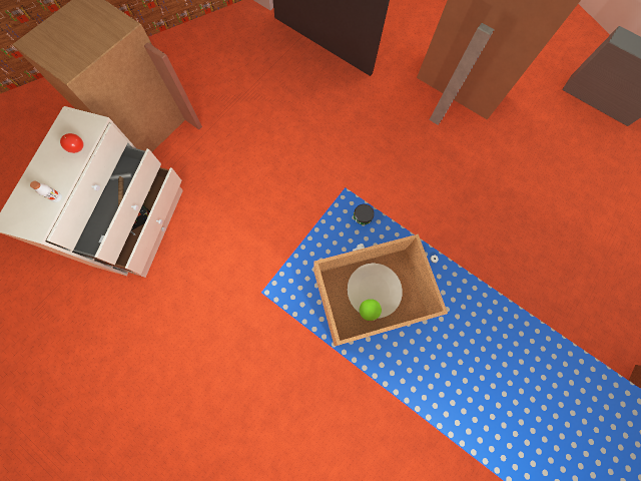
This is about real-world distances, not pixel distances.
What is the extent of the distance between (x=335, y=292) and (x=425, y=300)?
1.158 feet

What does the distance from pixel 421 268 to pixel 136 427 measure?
5.547ft

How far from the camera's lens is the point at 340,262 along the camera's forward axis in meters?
1.298

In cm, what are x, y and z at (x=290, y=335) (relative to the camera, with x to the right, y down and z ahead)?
(-17.0, 54.4, 195.5)

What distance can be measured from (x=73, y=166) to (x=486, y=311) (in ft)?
6.051

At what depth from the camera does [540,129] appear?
2.415 meters

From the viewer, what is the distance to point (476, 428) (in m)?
1.232

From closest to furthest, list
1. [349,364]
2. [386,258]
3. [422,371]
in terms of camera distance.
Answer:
[422,371], [386,258], [349,364]

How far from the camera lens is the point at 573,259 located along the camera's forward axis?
213.9 cm

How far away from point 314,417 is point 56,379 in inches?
55.93

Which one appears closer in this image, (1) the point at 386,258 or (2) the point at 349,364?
(1) the point at 386,258

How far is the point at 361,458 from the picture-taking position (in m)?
1.783

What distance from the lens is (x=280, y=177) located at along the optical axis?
2.247 m

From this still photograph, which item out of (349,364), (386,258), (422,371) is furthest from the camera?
(349,364)

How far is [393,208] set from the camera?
2204mm

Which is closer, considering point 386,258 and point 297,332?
point 386,258

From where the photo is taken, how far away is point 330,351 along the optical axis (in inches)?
76.20

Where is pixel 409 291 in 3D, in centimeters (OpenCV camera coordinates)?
(35.6, 20.3, 136.9)

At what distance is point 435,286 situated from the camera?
120.9 cm

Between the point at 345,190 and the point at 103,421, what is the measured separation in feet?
5.723

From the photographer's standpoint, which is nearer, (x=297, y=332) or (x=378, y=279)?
(x=378, y=279)

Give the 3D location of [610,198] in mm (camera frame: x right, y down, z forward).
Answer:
(1933, -277, 2270)

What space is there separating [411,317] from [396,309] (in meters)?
0.065
